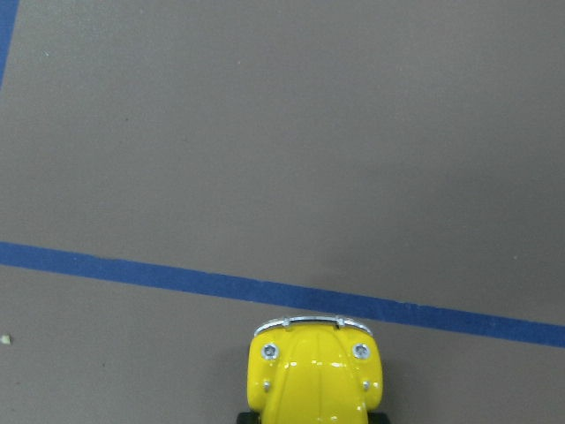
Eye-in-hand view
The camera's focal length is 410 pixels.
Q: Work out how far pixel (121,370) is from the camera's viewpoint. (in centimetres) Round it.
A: Its depth is about 18 cm.
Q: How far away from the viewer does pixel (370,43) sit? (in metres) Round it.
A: Around 0.19 m.
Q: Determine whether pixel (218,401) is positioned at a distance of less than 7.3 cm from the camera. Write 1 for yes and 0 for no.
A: 0
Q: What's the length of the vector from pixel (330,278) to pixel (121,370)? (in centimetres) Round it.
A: 10 cm
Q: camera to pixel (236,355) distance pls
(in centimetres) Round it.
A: The depth is 18 cm.
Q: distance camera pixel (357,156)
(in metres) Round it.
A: 0.19 m from the camera.
